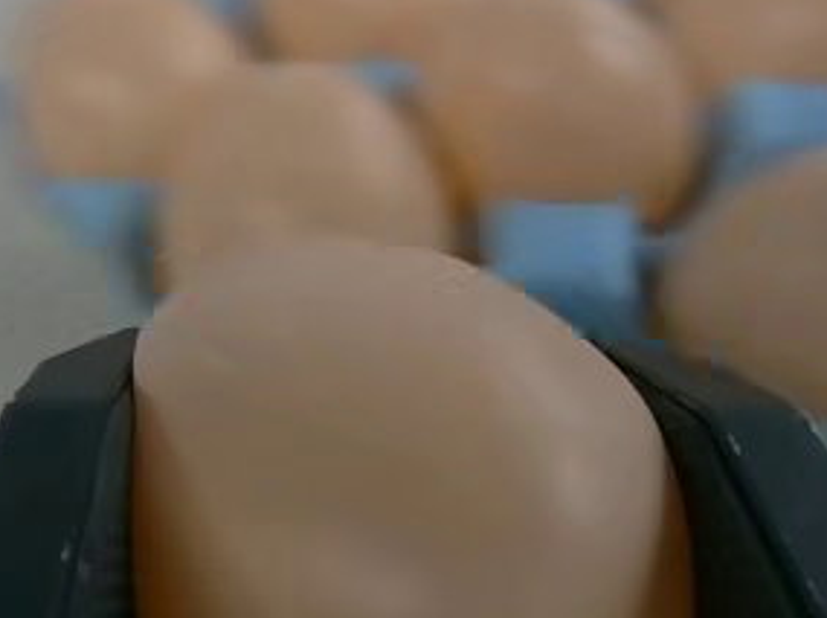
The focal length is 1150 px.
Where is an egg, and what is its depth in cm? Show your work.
Location: (413, 561)
Opposite edges: (134, 552), (689, 552)
Size in the image = 689 - 134 = 555 px
Physical size ~ 3.7 cm
Distance = focal length * physical size / size in the image = 1150 * 3.7 / 555 = 7.7 cm
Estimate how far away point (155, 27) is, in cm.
17.7
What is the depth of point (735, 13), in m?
0.171
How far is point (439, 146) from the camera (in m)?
0.164
